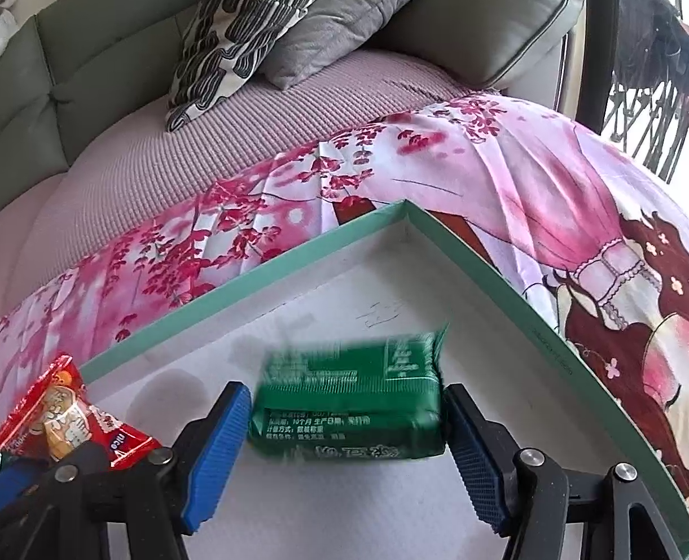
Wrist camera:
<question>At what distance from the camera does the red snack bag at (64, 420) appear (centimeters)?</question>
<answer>11.3</answer>
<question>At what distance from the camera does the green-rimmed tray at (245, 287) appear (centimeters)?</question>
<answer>17.8</answer>
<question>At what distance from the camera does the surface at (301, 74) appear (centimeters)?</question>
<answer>39.6</answer>
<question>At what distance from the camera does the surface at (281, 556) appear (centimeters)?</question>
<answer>10.8</answer>
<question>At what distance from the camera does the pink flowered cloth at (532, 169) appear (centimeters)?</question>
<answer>23.7</answer>
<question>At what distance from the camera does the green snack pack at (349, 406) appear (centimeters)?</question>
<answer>10.6</answer>
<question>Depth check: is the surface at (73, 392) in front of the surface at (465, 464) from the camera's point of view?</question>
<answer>No</answer>
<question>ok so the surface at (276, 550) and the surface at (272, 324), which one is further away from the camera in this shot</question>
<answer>surface at (272, 324)</answer>
